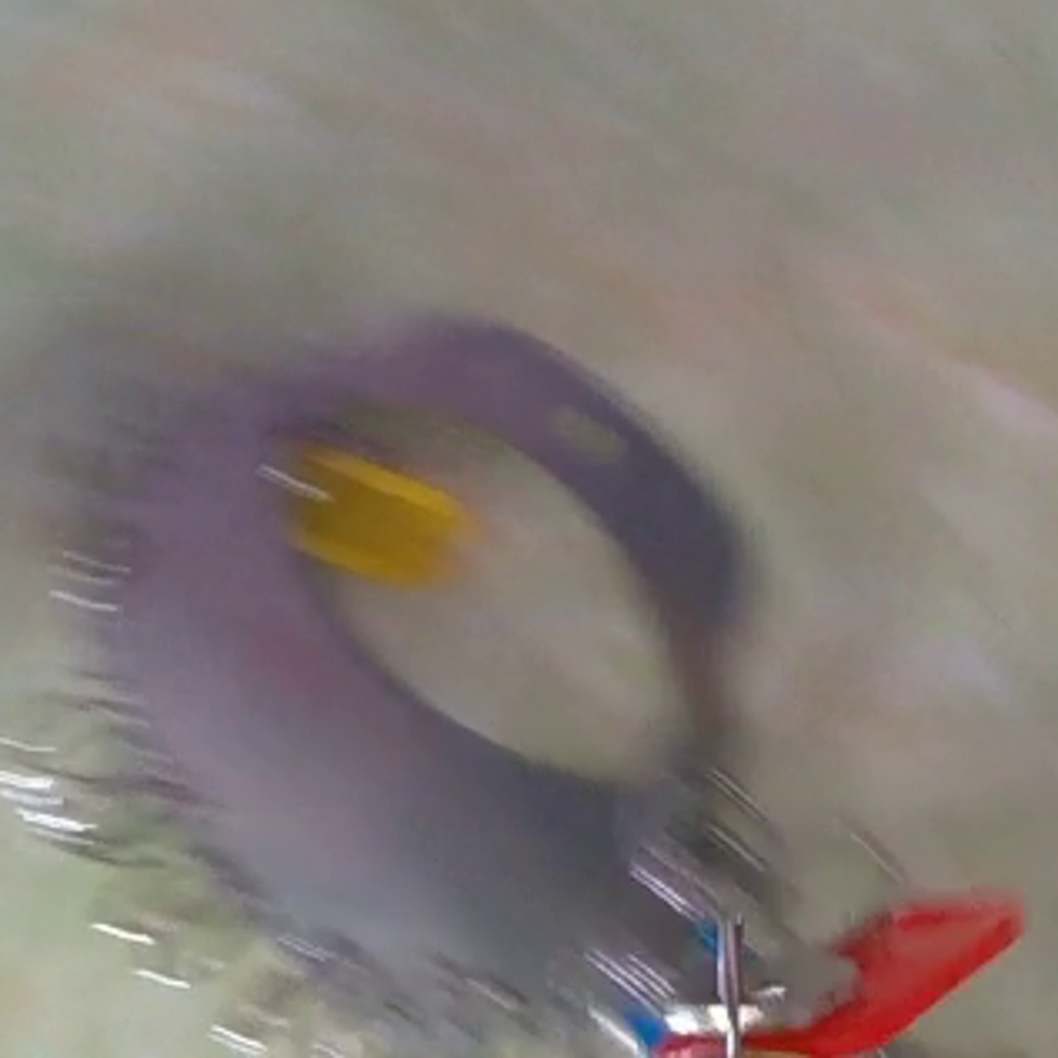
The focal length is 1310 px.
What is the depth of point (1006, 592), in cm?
22.7
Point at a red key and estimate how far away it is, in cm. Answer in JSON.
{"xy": [906, 962], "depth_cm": 20.5}
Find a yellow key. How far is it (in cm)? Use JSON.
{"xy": [378, 512], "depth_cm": 27.5}
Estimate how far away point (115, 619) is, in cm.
28.5
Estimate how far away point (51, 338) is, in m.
0.33
